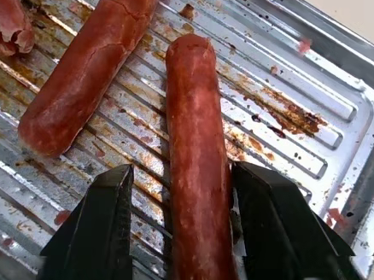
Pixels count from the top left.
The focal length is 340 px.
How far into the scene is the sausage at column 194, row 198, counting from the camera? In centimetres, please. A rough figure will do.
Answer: 10
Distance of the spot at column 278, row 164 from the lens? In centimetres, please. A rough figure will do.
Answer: 12
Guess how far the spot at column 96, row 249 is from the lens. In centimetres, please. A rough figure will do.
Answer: 6
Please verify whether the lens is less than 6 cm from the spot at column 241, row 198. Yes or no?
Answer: No
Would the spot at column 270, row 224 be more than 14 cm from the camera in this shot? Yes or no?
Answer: No
